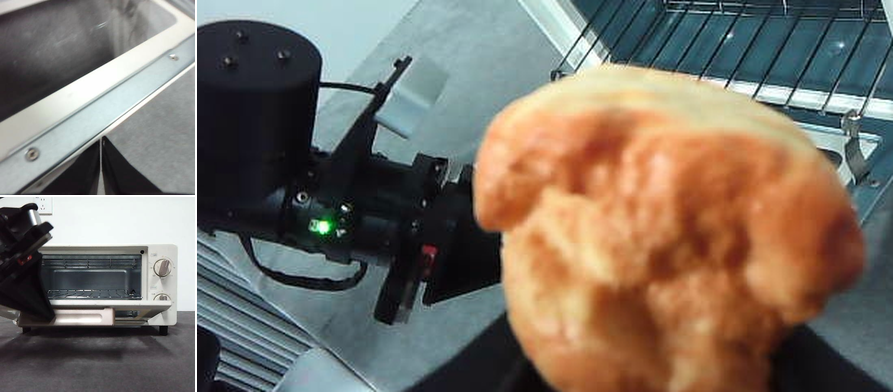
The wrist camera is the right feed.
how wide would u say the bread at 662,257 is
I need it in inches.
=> 1.8 in
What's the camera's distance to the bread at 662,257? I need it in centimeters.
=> 7.5 cm
